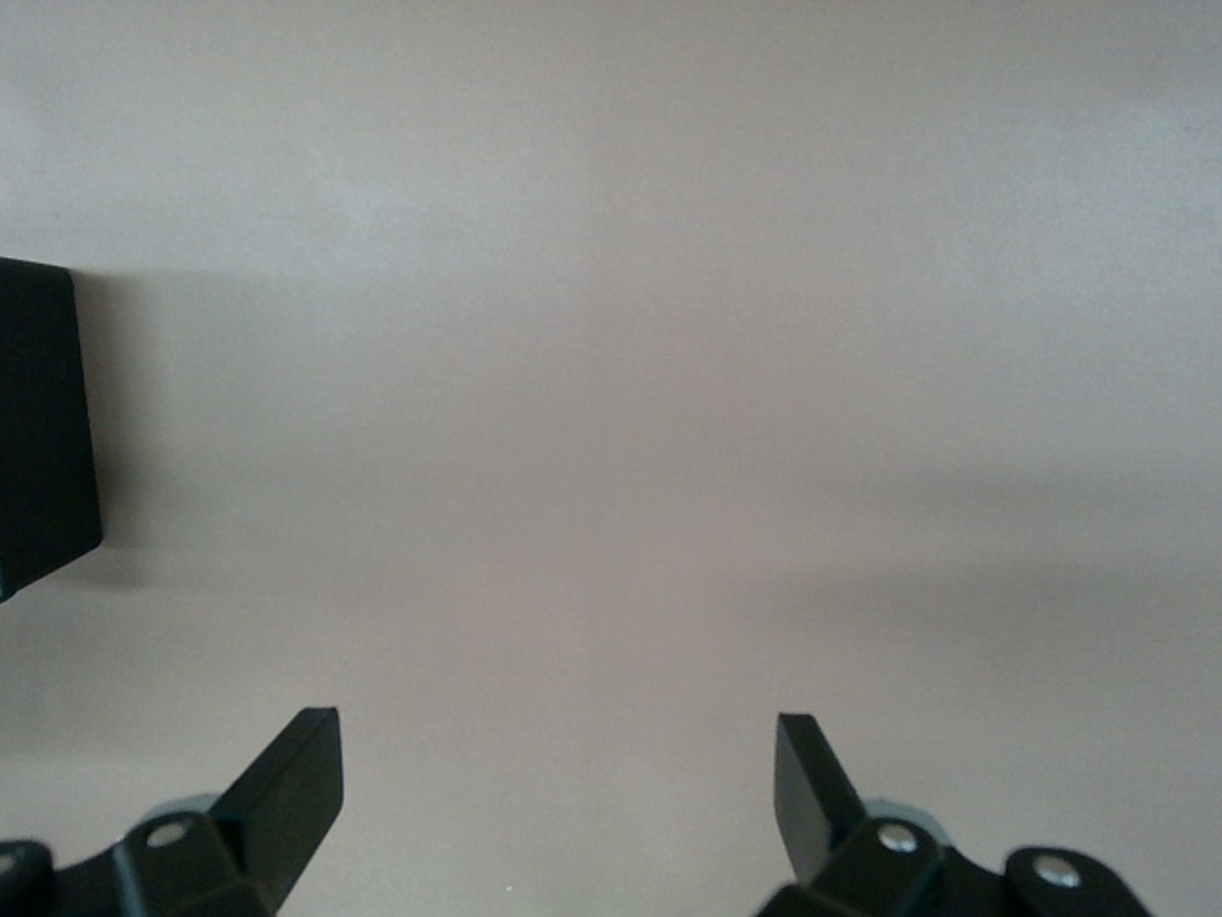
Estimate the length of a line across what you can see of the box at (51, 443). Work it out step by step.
Real size ≈ 22.3 cm
Edge pixels: (51, 266), (51, 572)
Size in the image = 572 − 266 = 306 px
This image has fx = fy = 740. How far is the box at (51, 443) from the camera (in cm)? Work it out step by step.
Depth = focal length × real size / size in the image = 740 × 22.3 / 306 = 53.9 cm
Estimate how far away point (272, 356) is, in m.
0.554
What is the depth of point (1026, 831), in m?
0.577
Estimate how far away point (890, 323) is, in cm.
50.7
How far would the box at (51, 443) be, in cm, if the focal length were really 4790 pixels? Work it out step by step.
Depth = focal length × real size / size in the image = 4790 × 22.3 / 306 = 349.1 cm
